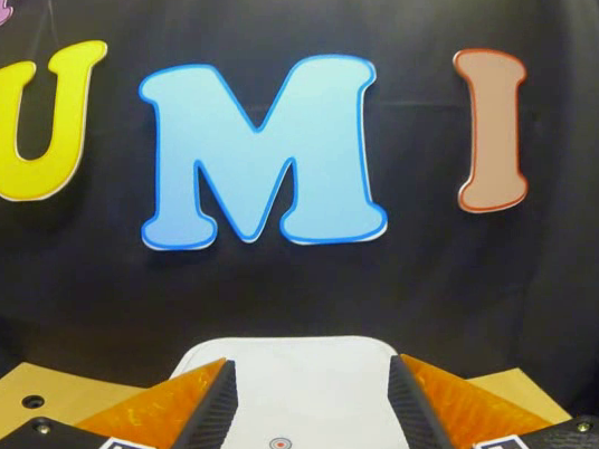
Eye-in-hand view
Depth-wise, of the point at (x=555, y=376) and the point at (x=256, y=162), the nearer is the point at (x=256, y=162).
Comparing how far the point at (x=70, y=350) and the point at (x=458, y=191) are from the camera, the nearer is the point at (x=458, y=191).
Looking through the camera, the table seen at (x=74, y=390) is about 49.9 centimetres away.
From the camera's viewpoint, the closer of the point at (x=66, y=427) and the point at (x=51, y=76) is the point at (x=66, y=427).
